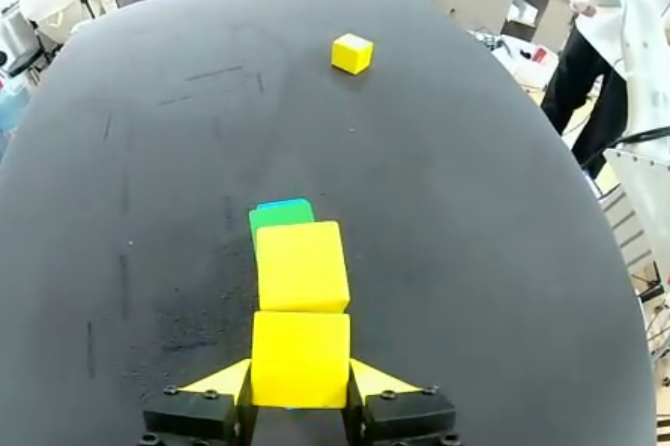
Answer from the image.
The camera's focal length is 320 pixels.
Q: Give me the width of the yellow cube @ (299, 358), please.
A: 3.2 cm
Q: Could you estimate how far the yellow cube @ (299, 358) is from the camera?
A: 9.7 cm
